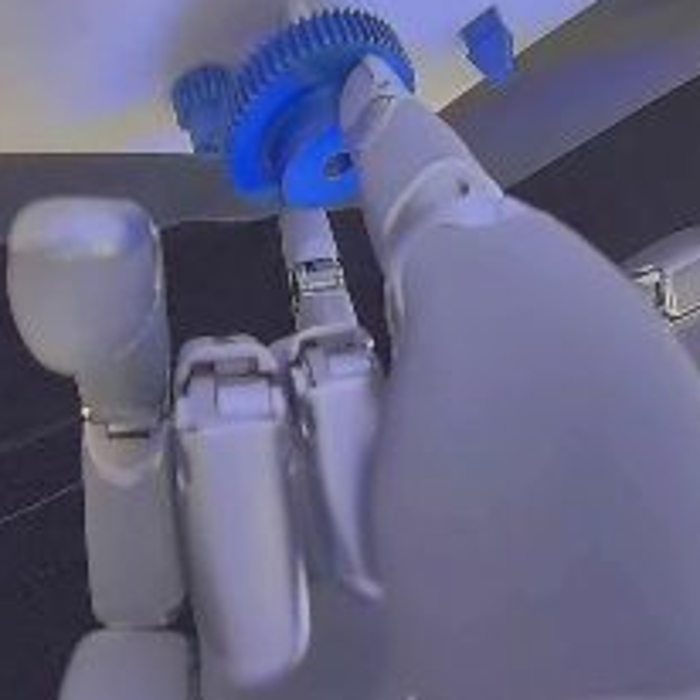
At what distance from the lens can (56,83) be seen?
11.5 centimetres

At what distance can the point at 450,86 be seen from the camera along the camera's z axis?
241 millimetres

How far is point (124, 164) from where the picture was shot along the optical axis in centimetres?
17.6

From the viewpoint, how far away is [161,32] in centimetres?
11.9

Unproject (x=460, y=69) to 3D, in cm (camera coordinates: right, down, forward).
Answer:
(5.8, -12.3, 22.4)

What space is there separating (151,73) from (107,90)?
0.015 metres

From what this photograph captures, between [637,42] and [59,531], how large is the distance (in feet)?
2.642

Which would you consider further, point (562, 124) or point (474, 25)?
point (562, 124)

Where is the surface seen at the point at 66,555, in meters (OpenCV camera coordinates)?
(-0.404, 0.235, 0.573)

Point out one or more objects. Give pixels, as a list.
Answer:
- gear (314, 107)

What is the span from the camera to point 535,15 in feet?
0.632

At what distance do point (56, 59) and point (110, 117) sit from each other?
0.121 ft

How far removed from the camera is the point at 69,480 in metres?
0.599

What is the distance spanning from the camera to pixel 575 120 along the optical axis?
0.438m

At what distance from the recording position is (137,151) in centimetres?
17.1

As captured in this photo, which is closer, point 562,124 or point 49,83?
point 49,83

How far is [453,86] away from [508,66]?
6.7 centimetres

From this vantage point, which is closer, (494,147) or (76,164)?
(76,164)
